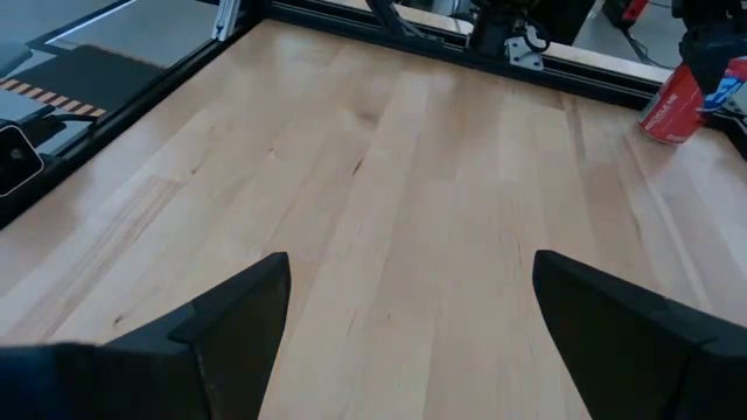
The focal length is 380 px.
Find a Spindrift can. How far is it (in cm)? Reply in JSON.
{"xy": [678, 109], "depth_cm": 45.6}
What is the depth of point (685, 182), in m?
0.441
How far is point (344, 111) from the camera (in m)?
0.438
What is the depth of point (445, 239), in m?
0.328
